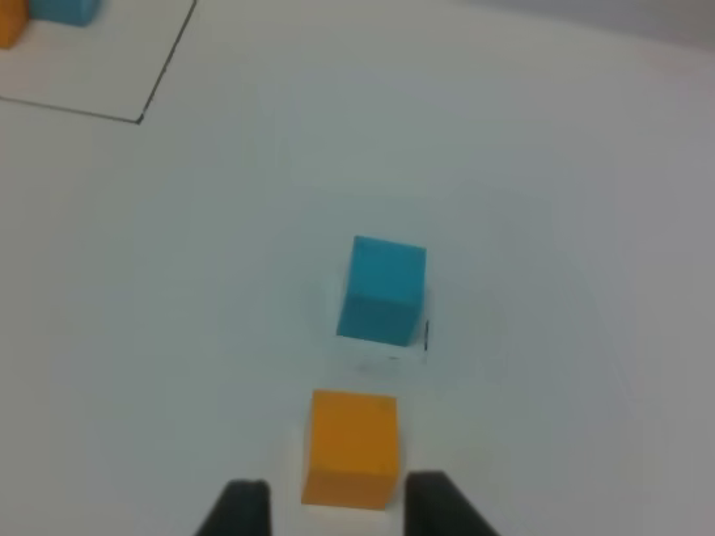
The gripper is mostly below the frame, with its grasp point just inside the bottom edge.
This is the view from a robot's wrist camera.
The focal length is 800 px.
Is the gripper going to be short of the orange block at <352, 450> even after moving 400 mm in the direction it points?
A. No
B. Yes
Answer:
A
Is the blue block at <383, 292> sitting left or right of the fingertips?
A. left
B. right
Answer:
B
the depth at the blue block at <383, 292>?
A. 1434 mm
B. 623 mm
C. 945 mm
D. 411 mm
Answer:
D
